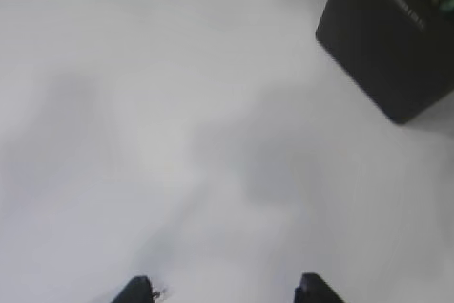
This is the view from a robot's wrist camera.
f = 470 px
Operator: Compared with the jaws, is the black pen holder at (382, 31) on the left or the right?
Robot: Right
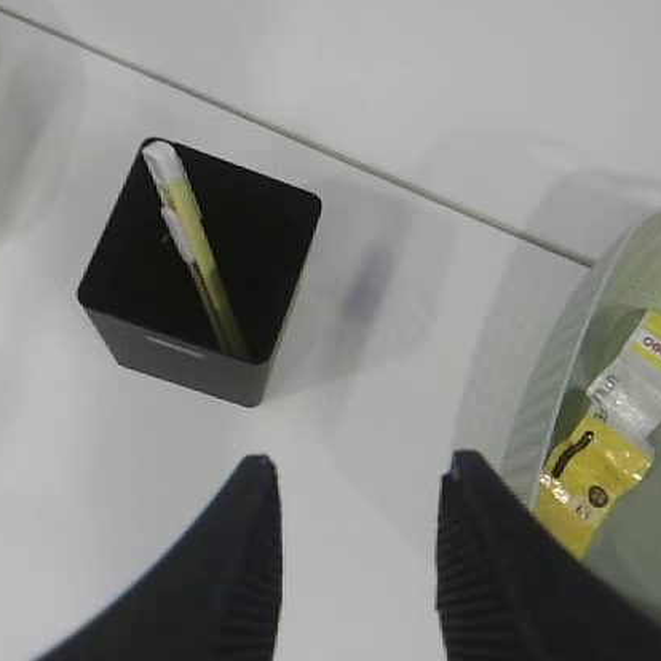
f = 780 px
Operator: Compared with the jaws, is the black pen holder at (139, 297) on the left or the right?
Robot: Left
